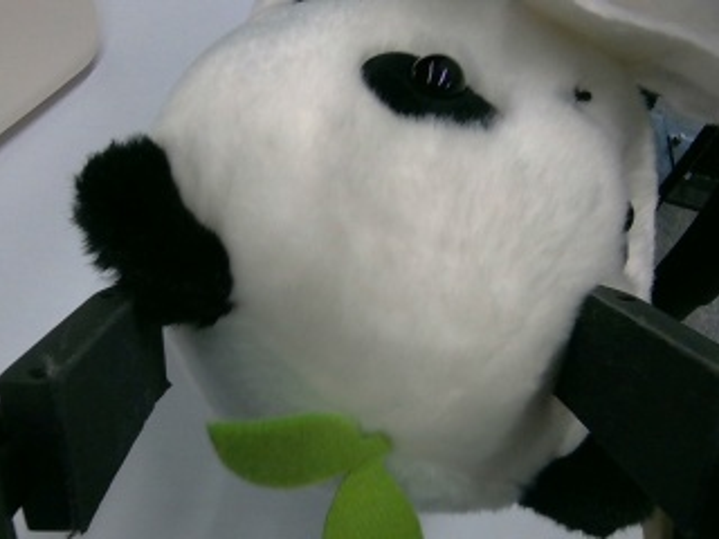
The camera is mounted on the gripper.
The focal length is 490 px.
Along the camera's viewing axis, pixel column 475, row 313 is 8 cm out.
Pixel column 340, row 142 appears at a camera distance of 8 cm.
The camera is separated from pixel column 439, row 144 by 8 cm.
